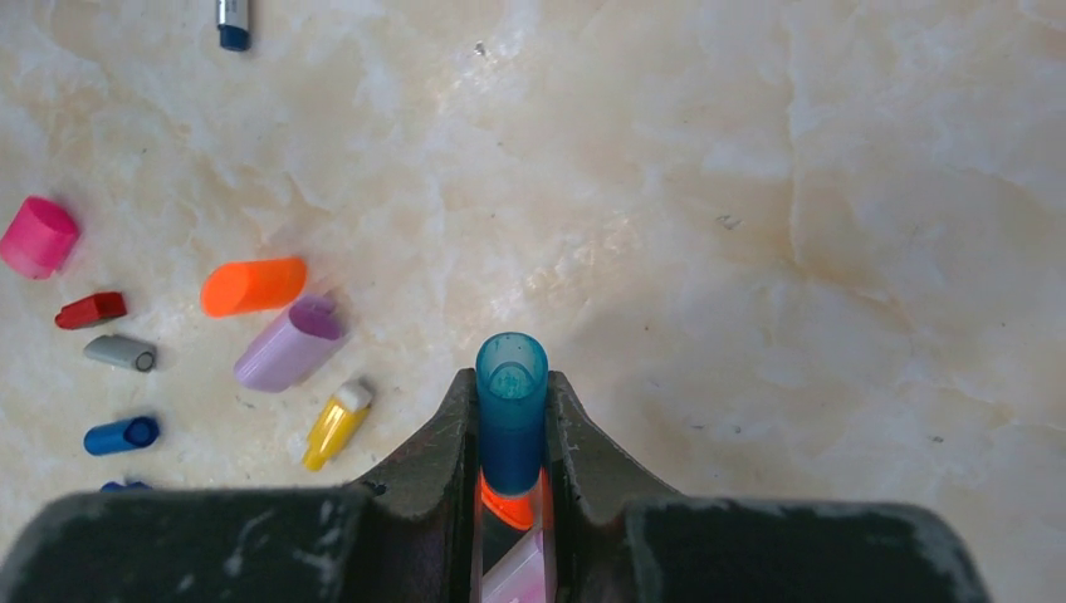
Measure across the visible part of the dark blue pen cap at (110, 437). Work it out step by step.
Physical size ≈ 3.6 cm
Edge pixels: (83, 443), (158, 428)
Apparent size = sqrt((158 - 83)^2 + (443 - 428)^2) = 76 px
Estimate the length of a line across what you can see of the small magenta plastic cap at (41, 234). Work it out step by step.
Physical size ≈ 3.6 cm
Edge pixels: (18, 271), (59, 206)
Apparent size = sqrt((59 - 18)^2 + (271 - 206)^2) = 77 px
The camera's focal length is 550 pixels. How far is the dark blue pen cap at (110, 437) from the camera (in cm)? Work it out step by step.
Depth = focal length * physical size / apparent size = 550 * 3.6 / 76 = 26.1 cm
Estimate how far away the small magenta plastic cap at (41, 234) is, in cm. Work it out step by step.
Depth = focal length * physical size / apparent size = 550 * 3.6 / 77 = 25.7 cm
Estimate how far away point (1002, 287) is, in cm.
14.7
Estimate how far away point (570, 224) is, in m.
0.183
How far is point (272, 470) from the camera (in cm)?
23.8
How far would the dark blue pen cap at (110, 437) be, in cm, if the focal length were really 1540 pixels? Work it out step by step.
Depth = focal length * physical size / apparent size = 1540 * 3.6 / 76 = 72.9 cm
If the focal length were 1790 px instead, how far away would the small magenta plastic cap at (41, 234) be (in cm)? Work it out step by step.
Depth = focal length * physical size / apparent size = 1790 * 3.6 / 77 = 83.7 cm
